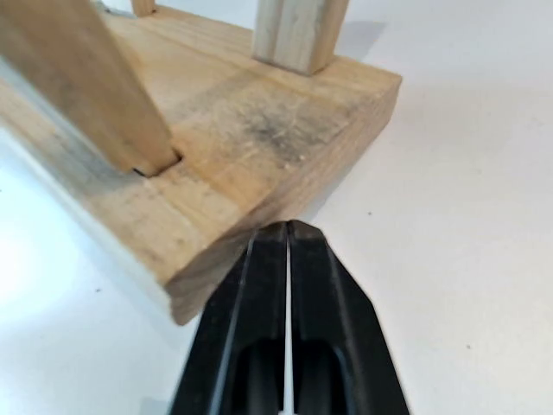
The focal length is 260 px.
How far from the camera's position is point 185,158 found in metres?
0.09

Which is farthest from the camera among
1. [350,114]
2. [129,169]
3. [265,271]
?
[350,114]

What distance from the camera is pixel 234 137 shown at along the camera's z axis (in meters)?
0.10

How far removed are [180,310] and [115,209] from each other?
0.04 metres

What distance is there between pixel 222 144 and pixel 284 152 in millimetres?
24

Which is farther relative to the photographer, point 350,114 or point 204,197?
point 350,114

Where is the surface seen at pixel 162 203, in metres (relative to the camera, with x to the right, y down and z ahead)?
(-0.037, -0.005, 0.083)

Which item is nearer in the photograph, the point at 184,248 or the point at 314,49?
the point at 184,248

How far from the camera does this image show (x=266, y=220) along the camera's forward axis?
93mm

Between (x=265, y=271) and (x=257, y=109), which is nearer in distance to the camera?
(x=265, y=271)

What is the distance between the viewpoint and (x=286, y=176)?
9.0cm

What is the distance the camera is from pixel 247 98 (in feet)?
0.39

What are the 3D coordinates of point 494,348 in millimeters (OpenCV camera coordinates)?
(79, 47, 96)

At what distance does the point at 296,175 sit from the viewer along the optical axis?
9.5 cm

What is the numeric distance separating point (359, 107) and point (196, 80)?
79mm

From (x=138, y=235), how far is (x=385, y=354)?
0.07m

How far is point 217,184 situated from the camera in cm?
8.8

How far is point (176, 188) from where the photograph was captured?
8.7cm

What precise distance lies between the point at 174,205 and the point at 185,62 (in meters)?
0.10

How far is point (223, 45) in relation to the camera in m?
0.16

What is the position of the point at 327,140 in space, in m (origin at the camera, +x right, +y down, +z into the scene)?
(0.019, -0.032, 0.104)

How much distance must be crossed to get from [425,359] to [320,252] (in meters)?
0.07

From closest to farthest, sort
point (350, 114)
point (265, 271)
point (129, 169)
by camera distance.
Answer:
point (265, 271)
point (129, 169)
point (350, 114)
